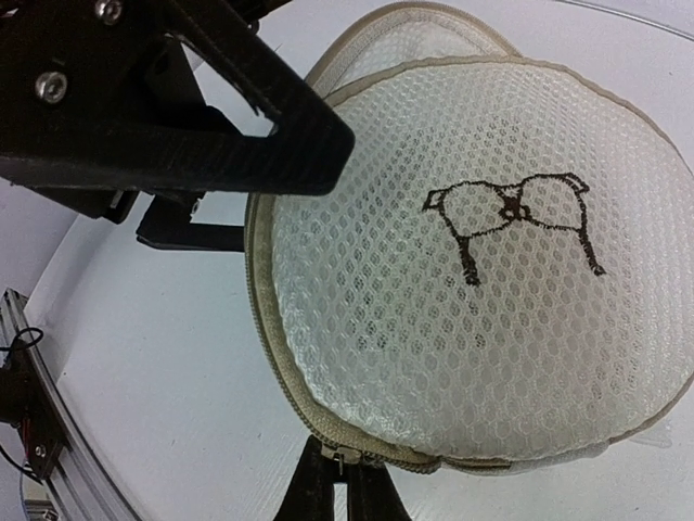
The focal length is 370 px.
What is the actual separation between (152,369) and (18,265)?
0.34m

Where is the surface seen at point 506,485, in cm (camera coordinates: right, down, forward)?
(9.6, 12.9, 17.3)

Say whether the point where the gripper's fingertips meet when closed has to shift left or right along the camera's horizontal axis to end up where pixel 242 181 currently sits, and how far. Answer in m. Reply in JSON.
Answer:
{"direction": "left", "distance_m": 0.019}

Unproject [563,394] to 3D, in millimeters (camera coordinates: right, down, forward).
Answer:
(51, 30, 71)

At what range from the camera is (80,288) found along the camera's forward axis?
378 millimetres

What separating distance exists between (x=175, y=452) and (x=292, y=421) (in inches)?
4.25

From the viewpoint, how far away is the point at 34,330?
14.41 inches

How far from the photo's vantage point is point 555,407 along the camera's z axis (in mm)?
71

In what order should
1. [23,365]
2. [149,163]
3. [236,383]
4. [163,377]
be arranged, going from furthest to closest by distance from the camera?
1. [23,365]
2. [163,377]
3. [236,383]
4. [149,163]

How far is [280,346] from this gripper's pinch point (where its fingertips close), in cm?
3.4

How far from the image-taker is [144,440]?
261mm

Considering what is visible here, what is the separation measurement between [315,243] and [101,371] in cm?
33.3

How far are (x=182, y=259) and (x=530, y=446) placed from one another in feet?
1.08

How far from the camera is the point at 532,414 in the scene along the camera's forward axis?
0.07 meters

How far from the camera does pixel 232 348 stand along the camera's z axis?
0.27m

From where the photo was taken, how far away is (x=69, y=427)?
0.28m

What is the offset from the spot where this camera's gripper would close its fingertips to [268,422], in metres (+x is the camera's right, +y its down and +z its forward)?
(-0.050, 0.060, 0.143)

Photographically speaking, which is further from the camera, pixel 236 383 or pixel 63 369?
pixel 63 369

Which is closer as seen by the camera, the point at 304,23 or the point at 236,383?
the point at 236,383

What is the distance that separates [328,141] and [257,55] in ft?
0.08

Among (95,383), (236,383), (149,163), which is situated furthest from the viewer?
(95,383)

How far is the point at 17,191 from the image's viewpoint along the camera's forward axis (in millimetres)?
375

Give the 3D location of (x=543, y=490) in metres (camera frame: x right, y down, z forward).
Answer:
(0.117, 0.131, 0.164)

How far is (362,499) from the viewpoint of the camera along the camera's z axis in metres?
0.06

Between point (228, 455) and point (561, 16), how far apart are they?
1.823ft

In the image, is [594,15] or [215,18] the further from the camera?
[594,15]

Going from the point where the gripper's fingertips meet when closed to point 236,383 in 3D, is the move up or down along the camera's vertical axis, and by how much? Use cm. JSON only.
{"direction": "down", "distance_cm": 3.9}
